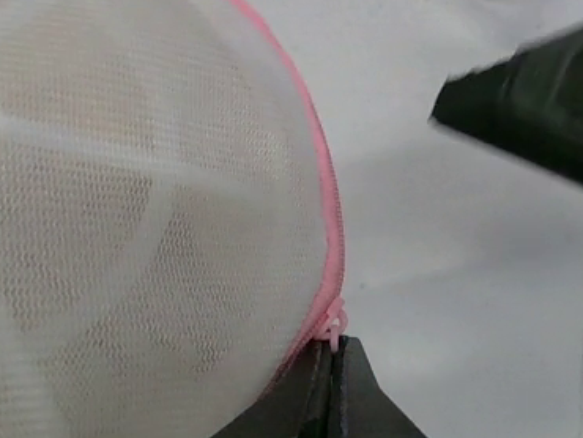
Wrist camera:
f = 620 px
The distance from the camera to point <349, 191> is 14.4 inches.
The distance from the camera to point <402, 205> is 14.9 inches.
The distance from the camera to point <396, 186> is 15.1 inches.
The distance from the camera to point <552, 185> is 17.9 inches.
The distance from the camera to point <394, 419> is 3.5 inches.
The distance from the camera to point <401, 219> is 14.7 inches.
